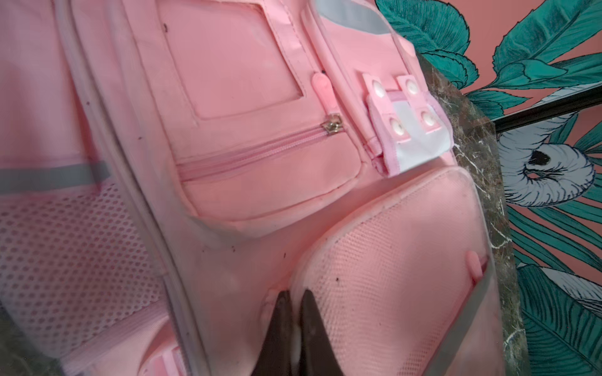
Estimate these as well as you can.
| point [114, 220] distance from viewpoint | 9.4 cm |
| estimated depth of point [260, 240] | 9.9 cm |
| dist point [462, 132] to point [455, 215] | 37.4 cm |
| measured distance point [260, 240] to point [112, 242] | 6.6 cm |
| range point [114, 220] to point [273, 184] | 7.3 cm |
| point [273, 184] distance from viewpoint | 11.3 cm |
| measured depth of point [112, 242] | 9.5 cm |
